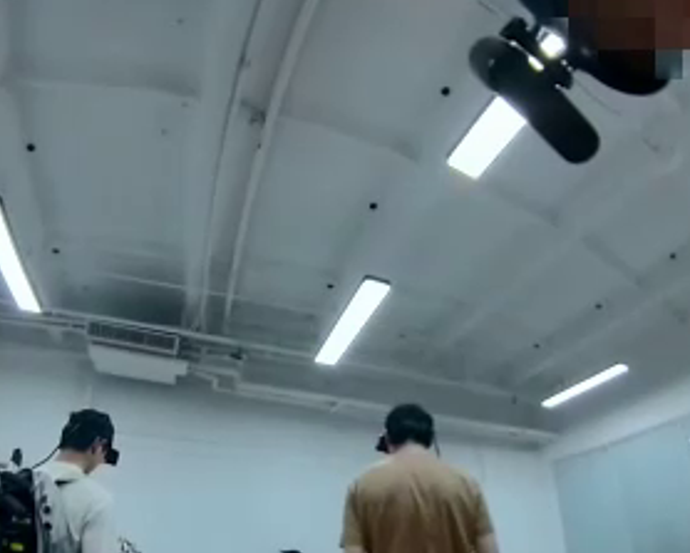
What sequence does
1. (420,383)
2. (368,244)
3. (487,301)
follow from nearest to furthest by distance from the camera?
(368,244)
(487,301)
(420,383)

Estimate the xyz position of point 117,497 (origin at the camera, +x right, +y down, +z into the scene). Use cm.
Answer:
(-197.5, 168.5, 251.9)

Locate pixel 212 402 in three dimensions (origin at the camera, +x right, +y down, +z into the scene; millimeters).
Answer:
(-1291, 1139, 3348)

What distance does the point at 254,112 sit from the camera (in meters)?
2.174

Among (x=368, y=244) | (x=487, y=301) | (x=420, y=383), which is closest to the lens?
(x=368, y=244)

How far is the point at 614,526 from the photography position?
297.3 centimetres

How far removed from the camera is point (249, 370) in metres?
3.472

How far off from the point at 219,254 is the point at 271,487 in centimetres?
208.6

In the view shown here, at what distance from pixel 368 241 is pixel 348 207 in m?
0.356

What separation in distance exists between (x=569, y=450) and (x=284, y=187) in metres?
4.556

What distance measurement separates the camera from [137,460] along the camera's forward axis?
2.782 m

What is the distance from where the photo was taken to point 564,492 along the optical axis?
3.786m

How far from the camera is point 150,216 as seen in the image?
2649 millimetres

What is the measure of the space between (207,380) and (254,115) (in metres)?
2.436

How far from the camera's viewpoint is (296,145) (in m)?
2.411

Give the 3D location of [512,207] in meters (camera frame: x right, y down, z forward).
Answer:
(1.211, -0.563, 2.720)

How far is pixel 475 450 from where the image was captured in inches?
156.81

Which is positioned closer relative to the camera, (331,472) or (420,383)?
(331,472)

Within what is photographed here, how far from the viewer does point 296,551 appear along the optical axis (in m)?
2.598

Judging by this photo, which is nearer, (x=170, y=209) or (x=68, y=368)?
(x=170, y=209)

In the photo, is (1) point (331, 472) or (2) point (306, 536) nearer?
(2) point (306, 536)

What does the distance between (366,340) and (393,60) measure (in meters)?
2.772

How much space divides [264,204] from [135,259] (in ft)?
3.780
